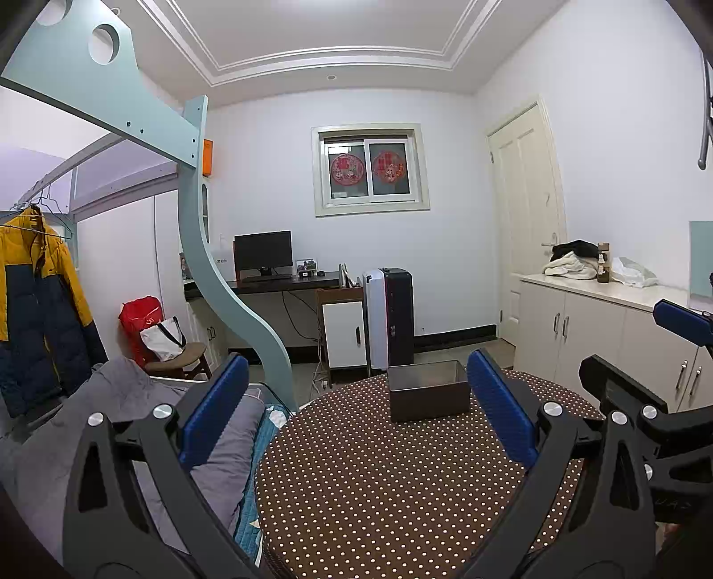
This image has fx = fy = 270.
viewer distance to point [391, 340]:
191cm
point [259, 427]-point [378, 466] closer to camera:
point [378, 466]
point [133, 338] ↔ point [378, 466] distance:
163cm
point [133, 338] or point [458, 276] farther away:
point [458, 276]
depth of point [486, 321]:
250cm
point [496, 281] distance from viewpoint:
246cm
